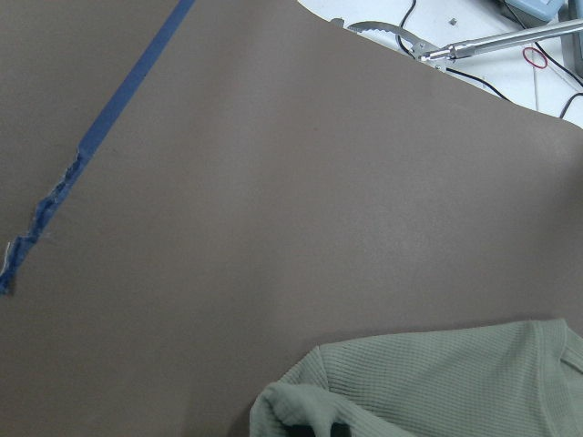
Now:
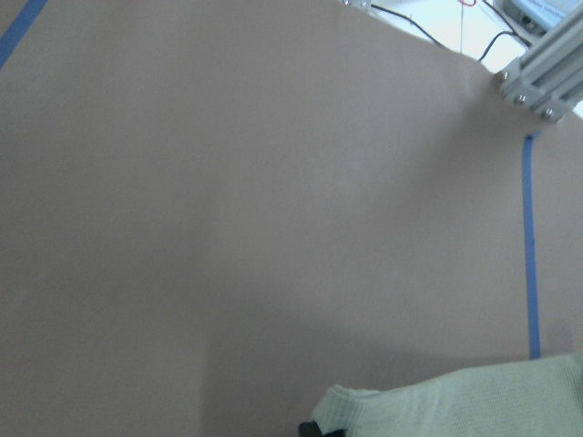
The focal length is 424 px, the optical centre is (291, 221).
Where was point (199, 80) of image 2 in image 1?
[297, 146]
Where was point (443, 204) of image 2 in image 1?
[558, 281]
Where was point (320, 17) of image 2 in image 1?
[412, 82]
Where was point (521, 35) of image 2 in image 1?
out of view
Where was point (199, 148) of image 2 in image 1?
[300, 218]
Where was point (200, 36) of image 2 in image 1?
[297, 102]
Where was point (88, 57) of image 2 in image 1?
[190, 123]
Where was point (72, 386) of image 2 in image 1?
out of view
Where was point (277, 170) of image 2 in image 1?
[379, 242]
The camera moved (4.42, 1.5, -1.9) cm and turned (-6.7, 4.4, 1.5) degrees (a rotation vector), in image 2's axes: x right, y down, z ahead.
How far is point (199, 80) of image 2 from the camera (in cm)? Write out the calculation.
Same point in image 1: (297, 146)
Lens distortion: small
Without the rotation = (297, 146) rotated by (6.7, -4.4, -1.5) degrees = (261, 94)
Parallax in x = 261 - 199 = 62 px
Pixels from centre = 261 - 291 = -30 px
Depth = (focal length * move right - pixels from centre * move ahead) / parallax = (424 * 4.42 - (-30) * (-1.9)) / 62 = (1874.08 - 57) / 62 = 1817.08 / 62 = 29.3 cm
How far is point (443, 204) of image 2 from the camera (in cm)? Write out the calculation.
Same point in image 1: (558, 281)
Lens distortion: small
Without the rotation = (558, 281) rotated by (6.7, -4.4, -1.5) degrees = (513, 223)
Parallax in x = 513 - 443 = 70 px
Pixels from centre = 513 - 291 = 222 px
Depth = (focal length * move right - pixels from centre * move ahead) / parallax = (424 * 4.42 - 222 * (-1.9)) / 70 = (1874.08 - (-421.8)) / 70 = 2295.88 / 70 = 32.8 cm
